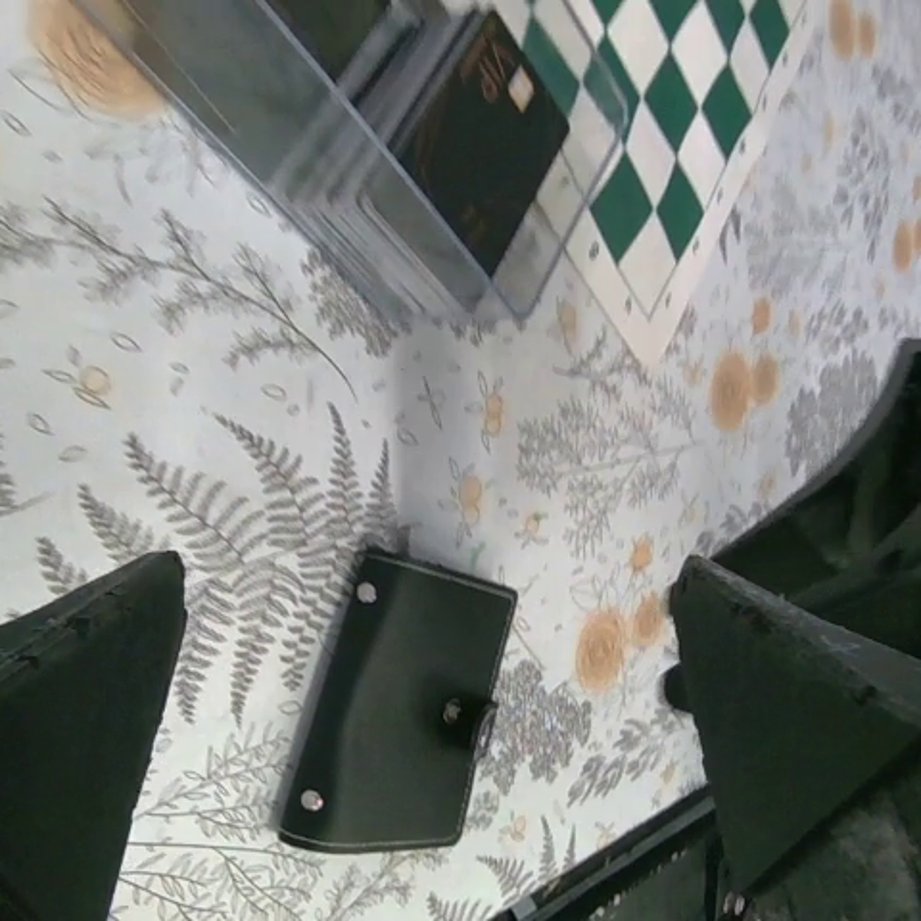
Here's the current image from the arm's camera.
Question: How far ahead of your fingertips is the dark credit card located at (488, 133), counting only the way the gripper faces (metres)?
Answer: 0.174

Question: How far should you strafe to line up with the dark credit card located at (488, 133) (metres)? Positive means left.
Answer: -0.020

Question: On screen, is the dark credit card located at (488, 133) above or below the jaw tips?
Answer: above

